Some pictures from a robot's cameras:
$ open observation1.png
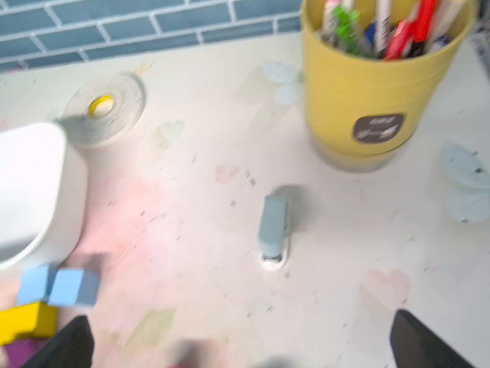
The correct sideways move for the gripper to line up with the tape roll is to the left.
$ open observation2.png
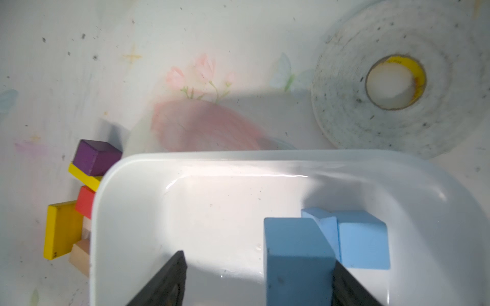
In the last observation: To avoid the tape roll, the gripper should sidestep left.
